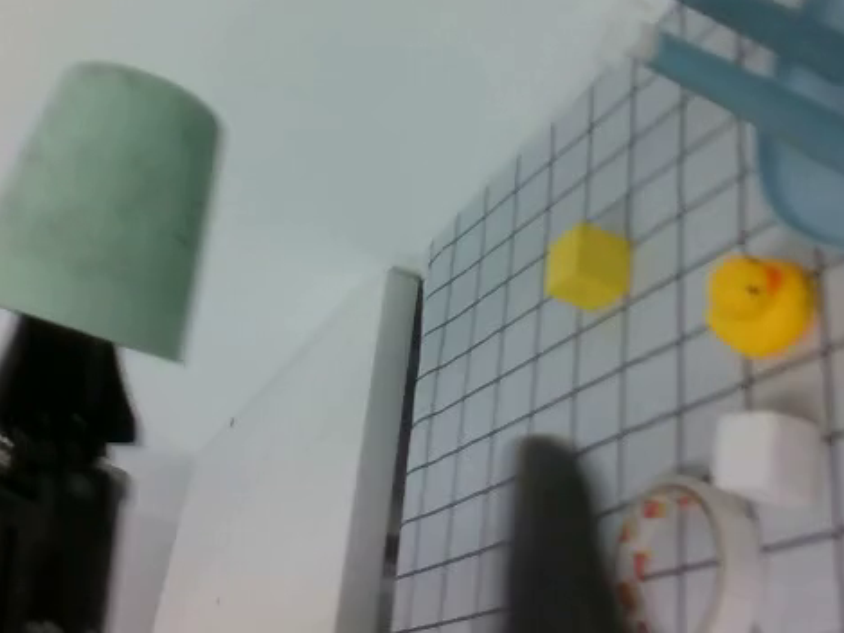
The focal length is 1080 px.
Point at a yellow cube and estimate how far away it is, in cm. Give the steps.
Location: (587, 268)
Endpoints: (547, 251), (628, 282)
Apparent size = sqrt((628 - 547)^2 + (282 - 251)^2) = 87 px
Actual size ≈ 4.9 cm
Distance from the camera = focal length * actual size / apparent size = 1080 * 4.9 / 87 = 60.8 cm
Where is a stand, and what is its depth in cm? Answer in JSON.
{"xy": [817, 193], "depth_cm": 47.5}
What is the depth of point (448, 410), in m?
0.782
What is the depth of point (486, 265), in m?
0.801
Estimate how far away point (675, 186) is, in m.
0.594
